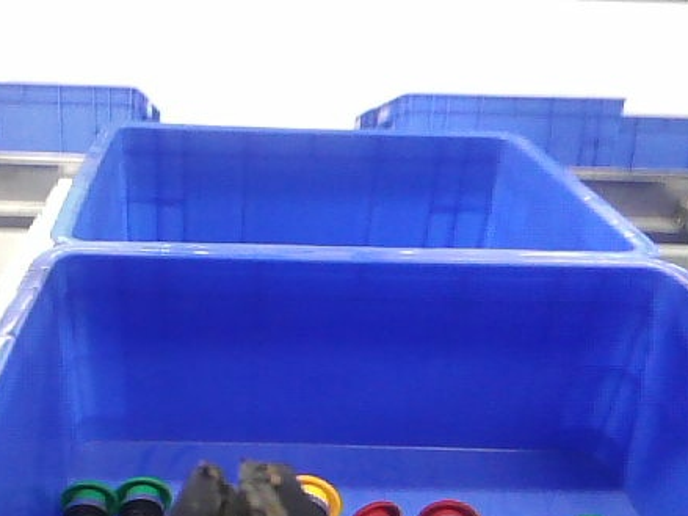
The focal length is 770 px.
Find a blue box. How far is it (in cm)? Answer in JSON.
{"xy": [155, 187], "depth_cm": 81.9}
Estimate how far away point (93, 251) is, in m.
0.508
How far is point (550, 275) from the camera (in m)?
0.517
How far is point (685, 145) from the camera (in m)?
1.592
